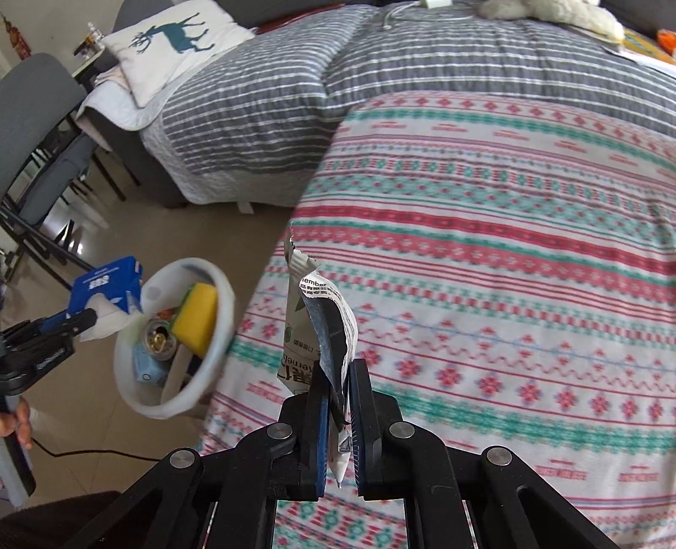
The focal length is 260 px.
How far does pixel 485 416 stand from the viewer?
0.518 feet

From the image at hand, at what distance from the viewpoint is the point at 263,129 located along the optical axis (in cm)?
49.1

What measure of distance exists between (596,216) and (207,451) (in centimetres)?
38.6

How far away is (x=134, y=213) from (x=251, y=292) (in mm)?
859

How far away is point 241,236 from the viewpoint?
764 mm

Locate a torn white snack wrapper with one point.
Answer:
(319, 325)

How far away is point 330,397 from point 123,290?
260 millimetres

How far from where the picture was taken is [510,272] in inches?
7.81

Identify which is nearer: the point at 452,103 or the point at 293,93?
the point at 452,103

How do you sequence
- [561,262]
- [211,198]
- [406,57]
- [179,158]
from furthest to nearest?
[211,198] → [179,158] → [406,57] → [561,262]

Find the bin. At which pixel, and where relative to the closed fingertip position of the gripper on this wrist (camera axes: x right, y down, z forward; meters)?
(228, 304), offset (-0.106, -0.014, 0.144)

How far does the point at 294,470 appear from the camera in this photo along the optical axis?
6.5 centimetres

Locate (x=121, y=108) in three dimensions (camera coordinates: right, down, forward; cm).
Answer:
(-57.2, -45.3, 54.4)

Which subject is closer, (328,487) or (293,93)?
(328,487)

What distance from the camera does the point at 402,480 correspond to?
0.199 feet

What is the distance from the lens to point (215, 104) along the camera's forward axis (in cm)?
47.9

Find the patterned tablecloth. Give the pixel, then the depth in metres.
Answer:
(507,254), 0.206 metres

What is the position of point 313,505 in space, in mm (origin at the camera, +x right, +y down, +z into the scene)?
(-16, 146, 157)

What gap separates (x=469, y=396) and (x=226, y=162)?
640mm

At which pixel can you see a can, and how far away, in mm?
[159,340], 303 mm

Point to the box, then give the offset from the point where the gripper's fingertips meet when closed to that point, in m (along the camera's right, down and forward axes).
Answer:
[106,285], offset (-0.240, -0.032, 0.115)

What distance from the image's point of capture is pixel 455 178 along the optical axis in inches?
10.05
